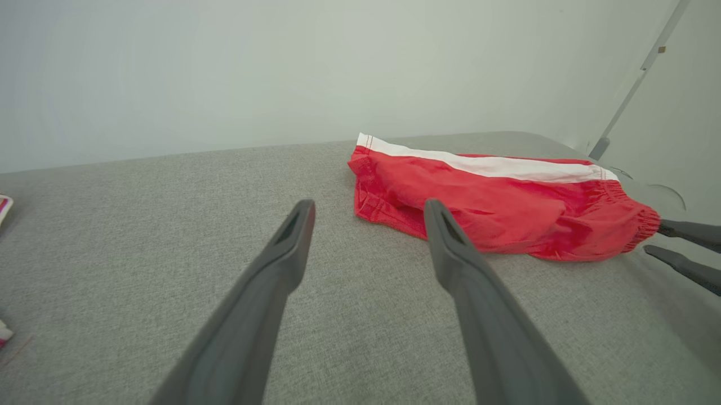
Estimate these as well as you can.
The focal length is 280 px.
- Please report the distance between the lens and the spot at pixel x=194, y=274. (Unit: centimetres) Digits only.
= 17.6
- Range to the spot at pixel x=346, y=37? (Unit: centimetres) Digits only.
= 43.6
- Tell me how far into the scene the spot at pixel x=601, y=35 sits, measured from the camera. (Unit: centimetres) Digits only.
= 61.1
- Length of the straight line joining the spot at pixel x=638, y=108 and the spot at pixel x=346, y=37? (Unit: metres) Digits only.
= 0.931
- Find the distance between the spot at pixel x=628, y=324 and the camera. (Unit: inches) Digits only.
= 7.7
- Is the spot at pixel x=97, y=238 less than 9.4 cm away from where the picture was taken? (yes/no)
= no
